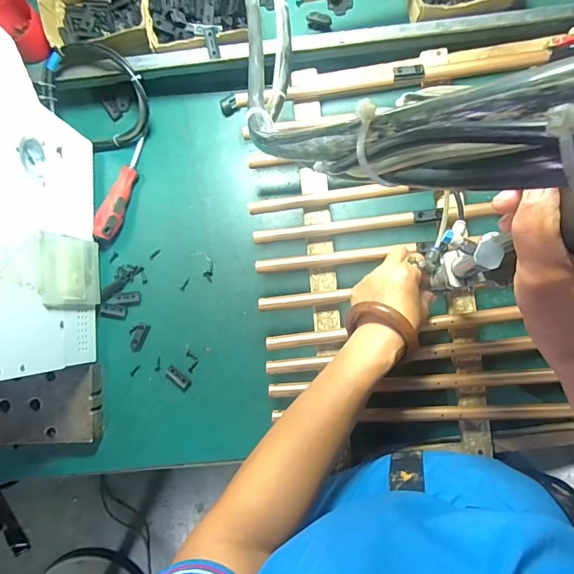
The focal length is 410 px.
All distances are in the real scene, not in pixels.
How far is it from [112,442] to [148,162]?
39.5cm

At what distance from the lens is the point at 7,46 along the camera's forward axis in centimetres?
44.2

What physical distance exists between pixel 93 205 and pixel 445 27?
51.0 cm

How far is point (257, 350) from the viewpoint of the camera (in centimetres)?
56.5

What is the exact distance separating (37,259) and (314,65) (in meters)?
0.402

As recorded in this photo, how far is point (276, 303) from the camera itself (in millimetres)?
497

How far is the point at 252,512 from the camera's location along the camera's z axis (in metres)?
0.322

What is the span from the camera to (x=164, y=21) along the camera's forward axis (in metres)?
0.551

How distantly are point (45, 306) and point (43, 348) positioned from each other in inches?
1.83

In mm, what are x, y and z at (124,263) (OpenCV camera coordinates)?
(-225, -31, 586)

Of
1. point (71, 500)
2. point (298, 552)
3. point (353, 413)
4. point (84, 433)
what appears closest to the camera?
point (298, 552)

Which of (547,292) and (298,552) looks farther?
(298,552)

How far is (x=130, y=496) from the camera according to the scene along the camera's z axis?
54.86 inches

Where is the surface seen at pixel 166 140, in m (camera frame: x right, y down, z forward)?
(-0.166, -0.202, 0.591)

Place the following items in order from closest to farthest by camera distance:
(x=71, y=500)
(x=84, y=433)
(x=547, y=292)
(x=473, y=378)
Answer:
(x=547, y=292) → (x=473, y=378) → (x=84, y=433) → (x=71, y=500)

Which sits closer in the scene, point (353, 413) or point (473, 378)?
point (353, 413)

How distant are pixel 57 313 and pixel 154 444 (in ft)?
0.752

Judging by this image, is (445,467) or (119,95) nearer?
(445,467)

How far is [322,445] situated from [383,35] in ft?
1.635

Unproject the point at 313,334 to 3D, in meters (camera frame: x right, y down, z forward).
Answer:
(0.033, 0.059, 0.504)

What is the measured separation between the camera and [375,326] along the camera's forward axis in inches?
16.22

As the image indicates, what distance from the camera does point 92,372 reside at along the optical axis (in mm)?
563

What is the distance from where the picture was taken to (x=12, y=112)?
445 mm
